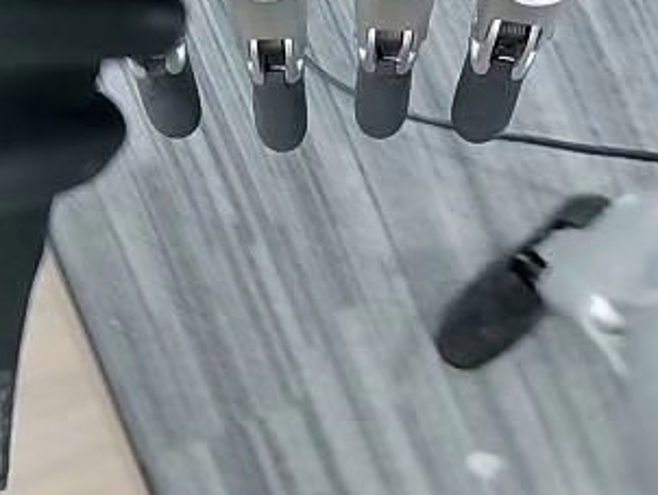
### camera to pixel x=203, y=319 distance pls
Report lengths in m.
0.70

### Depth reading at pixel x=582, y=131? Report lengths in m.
0.63

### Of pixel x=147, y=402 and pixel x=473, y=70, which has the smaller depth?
pixel x=473, y=70

